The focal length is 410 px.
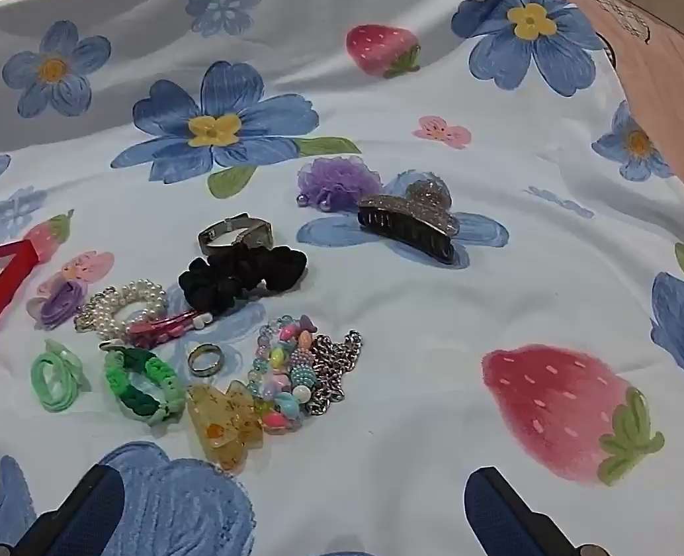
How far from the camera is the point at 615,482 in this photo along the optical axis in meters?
0.162

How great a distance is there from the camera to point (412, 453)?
0.599 feet

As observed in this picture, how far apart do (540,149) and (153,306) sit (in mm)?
523

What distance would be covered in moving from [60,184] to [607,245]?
0.675m

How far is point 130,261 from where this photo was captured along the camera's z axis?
1.093 feet

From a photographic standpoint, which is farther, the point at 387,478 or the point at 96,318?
the point at 96,318

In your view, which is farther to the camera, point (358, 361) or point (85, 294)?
point (85, 294)

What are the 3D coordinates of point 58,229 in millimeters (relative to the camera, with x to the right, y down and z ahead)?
(-330, -73, 398)

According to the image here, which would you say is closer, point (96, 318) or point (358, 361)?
point (358, 361)

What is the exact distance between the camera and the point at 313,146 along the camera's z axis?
1.641 ft

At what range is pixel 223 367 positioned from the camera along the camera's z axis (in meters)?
0.238

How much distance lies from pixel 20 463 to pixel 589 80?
75.5 cm

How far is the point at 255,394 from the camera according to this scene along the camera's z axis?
0.217 metres

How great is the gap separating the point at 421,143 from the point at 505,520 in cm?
49.3

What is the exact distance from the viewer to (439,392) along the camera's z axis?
21.3 cm

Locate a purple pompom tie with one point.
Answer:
(337, 179)

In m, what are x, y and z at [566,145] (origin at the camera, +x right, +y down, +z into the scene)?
(0.314, -0.196, 0.488)

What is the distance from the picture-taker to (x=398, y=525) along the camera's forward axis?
0.153 m
